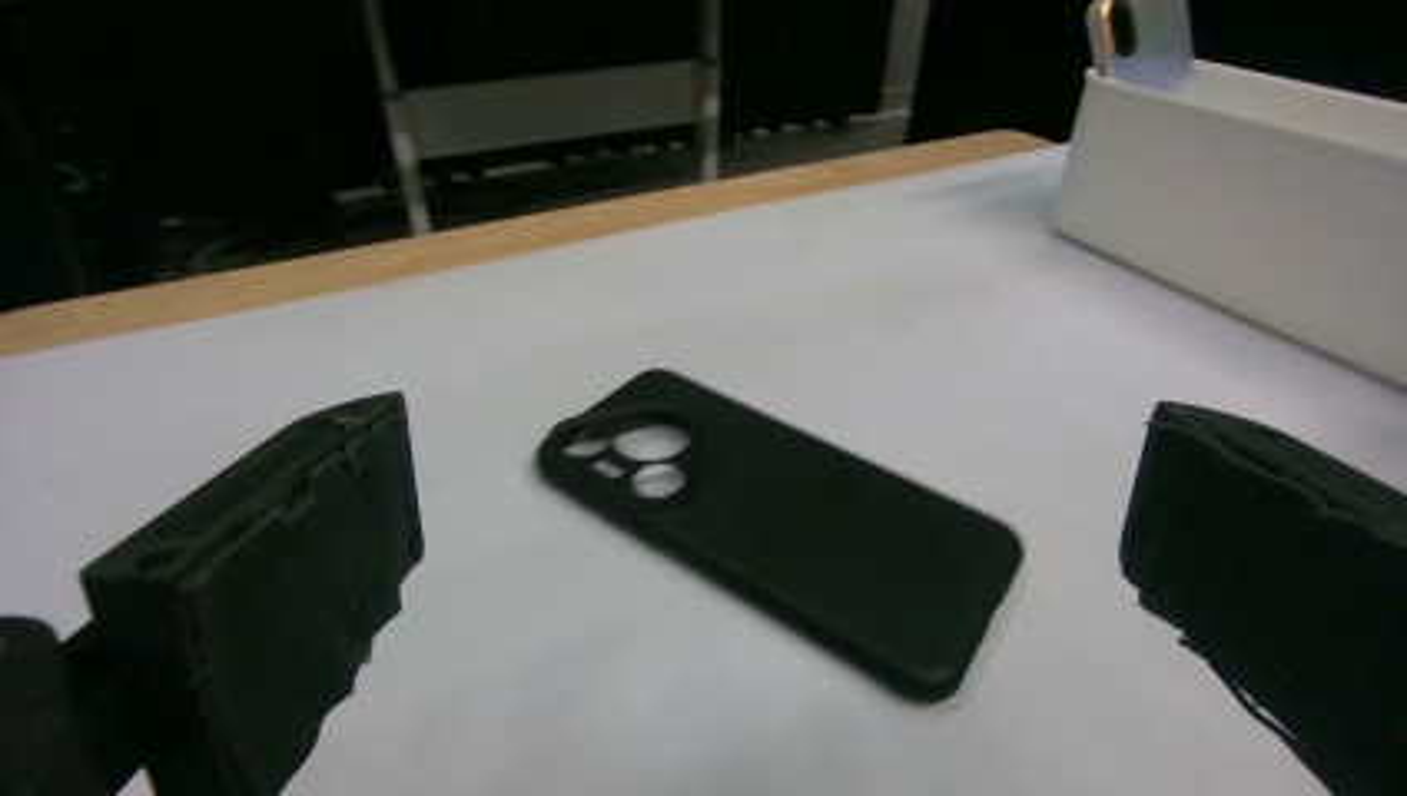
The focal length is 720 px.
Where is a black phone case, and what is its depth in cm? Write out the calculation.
Pixel: (781, 519)
Edges: (572, 419), (988, 626)
Apparent size = sqrt((988 - 572)**2 + (626 - 419)**2) = 465 px
True size ~ 15.9 cm
Depth = focal length * true size / apparent size = 720 * 15.9 / 465 = 24.6 cm
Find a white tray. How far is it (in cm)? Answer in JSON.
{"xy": [1239, 223], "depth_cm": 35.9}
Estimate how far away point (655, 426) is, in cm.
28.2
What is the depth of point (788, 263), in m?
0.415
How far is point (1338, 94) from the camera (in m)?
0.380
